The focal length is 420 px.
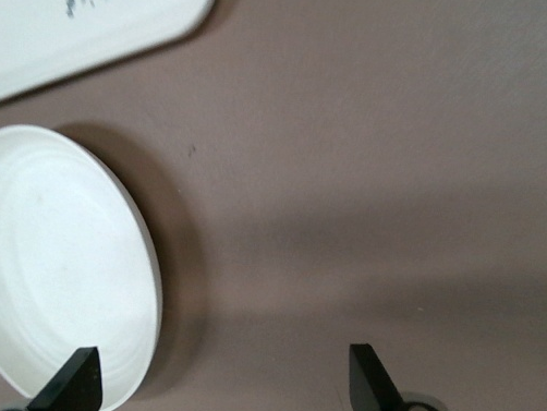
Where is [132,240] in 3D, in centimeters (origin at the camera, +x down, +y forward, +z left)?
(2.2, 26.2, 8.9)

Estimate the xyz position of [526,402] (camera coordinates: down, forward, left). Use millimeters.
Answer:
(87, 192, -112)

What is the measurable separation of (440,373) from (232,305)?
0.114 metres

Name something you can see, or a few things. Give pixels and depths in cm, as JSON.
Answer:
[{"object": "tray", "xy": [44, 13], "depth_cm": 26.5}, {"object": "plate", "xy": [55, 264], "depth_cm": 29.7}]

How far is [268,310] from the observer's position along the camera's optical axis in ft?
0.779

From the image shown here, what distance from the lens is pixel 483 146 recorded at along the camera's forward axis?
0.182m

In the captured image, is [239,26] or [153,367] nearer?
[239,26]

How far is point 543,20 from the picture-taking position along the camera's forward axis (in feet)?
0.547

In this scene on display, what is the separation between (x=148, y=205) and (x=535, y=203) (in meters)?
0.203

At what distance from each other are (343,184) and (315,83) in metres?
0.051

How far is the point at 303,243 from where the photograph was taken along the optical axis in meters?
0.222

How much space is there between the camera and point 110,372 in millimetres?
286

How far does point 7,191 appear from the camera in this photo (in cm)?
29.8

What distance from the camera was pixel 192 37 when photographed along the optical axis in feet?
0.750

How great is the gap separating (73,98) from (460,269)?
0.250 meters

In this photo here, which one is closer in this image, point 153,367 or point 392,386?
point 392,386

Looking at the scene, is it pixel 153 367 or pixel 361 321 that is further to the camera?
pixel 153 367

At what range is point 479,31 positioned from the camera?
17.6 centimetres
